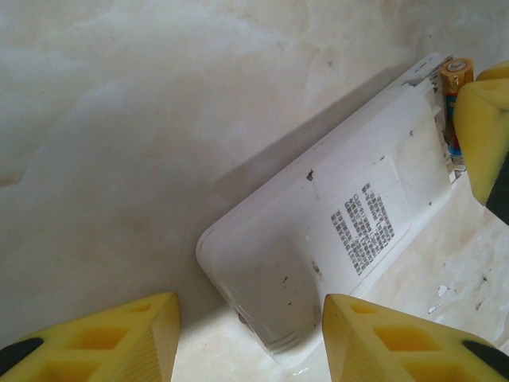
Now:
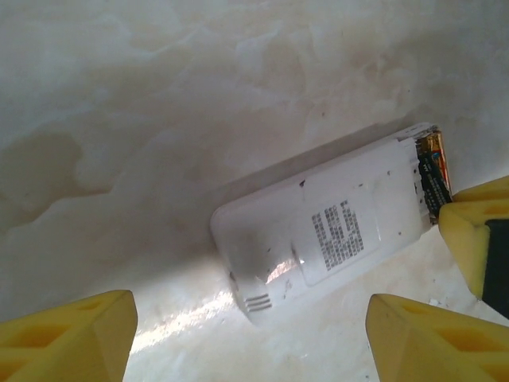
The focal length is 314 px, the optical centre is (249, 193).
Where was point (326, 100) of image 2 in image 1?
[334, 44]
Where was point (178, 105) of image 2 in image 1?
[124, 43]
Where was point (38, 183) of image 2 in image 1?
out of view
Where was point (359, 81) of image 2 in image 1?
[373, 19]
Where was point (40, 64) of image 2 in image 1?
out of view
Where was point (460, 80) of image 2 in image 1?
[485, 24]
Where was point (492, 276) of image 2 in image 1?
moved
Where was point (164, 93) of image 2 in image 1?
[99, 22]
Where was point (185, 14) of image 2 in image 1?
out of view
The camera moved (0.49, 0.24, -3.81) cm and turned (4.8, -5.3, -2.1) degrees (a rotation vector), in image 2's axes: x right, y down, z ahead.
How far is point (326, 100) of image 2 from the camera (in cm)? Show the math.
In image 1: (334, 44)
Lens distortion: small
With the camera's turn undone = (334, 44) rotated by (-4.8, 5.3, 2.1) degrees = (367, 75)
Parallax in x = 367 - 326 = 41 px
Pixels from centre = 367 - 249 = 118 px
Depth = (focal length * move right - pixels from centre * move ahead) / parallax = (314 * 0.49 - 118 * (-3.81)) / 41 = (153.86 - (-449.58)) / 41 = 603.44 / 41 = 14.7 cm
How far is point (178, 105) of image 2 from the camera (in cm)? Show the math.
In image 1: (124, 43)
Lens distortion: small
With the camera's turn undone = (124, 43) rotated by (-4.8, 5.3, 2.1) degrees = (165, 74)
Parallax in y = 74 - 105 = -31 px
Pixels from centre = 74 - 193 = -119 px
Depth = (focal length * move down - pixels from centre * move ahead) / parallax = (314 * 0.24 - (-119) * (-3.81)) / (-31) = (75.36 - 453.39) / (-31) = -378.03 / (-31) = 12.2 cm
